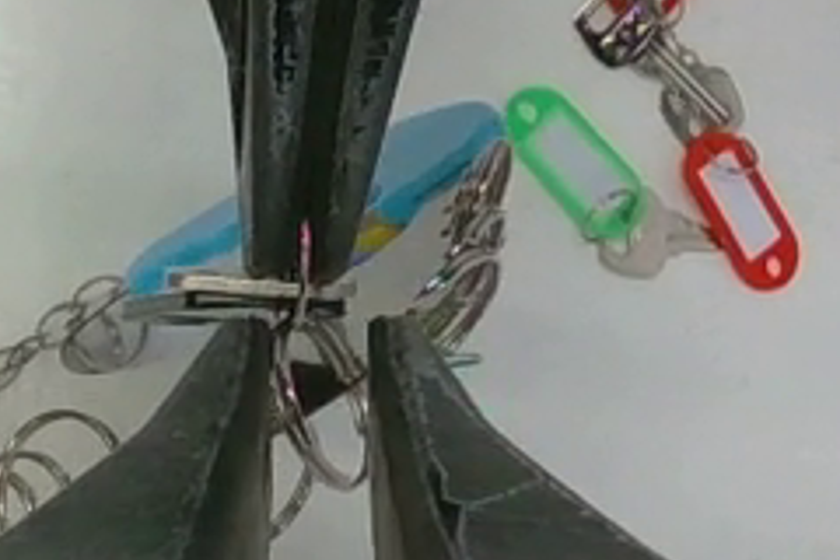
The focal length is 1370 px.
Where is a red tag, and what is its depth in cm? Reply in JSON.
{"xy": [726, 173], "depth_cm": 38.2}
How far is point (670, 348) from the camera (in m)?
0.370
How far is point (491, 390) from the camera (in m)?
0.353
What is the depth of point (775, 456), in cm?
37.3
